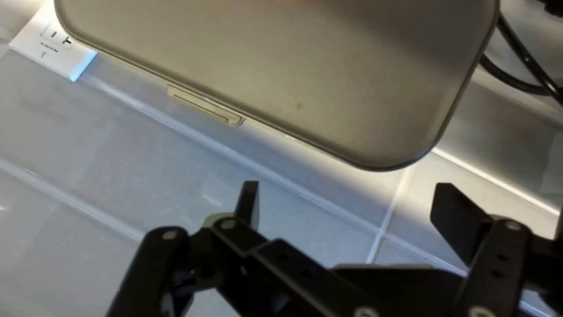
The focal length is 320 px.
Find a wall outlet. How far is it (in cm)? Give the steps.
Location: (53, 44)
Edge pixels: (29, 21), (85, 69)
Span in pixels = √((85 - 29)² + (69 - 21)²) = 74 px
Actual span ≈ 7.3 cm
Distance = focal length · actual span / span in pixels = 320 · 7.3 / 74 = 31.6 cm
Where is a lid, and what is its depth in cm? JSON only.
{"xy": [281, 83], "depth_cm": 16.6}
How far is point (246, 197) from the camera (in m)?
0.138
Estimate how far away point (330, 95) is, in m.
0.162
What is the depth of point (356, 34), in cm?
15.9
